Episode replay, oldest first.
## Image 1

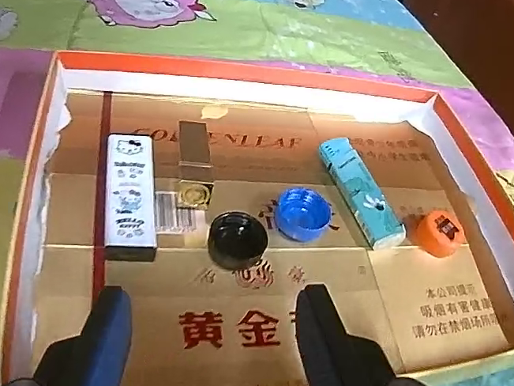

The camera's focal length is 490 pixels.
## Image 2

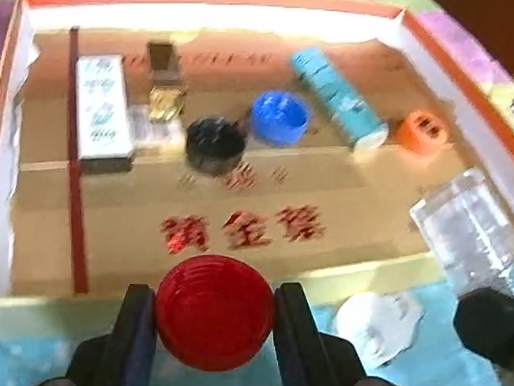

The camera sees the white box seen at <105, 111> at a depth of 0.24 m.
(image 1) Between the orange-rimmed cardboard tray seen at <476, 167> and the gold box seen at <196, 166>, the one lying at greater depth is the orange-rimmed cardboard tray.
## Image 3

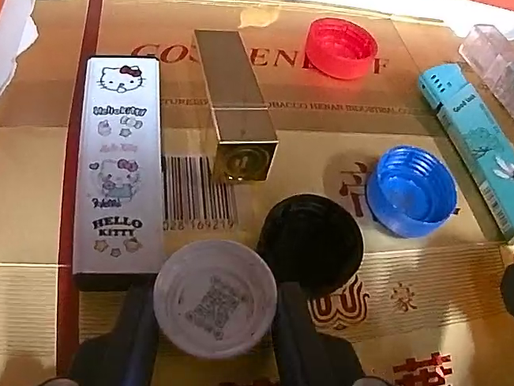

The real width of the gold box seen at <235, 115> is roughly 0.02 m.
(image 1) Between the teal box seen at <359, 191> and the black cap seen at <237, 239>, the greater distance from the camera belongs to the teal box.
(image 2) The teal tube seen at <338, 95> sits 0.28 m from the camera.
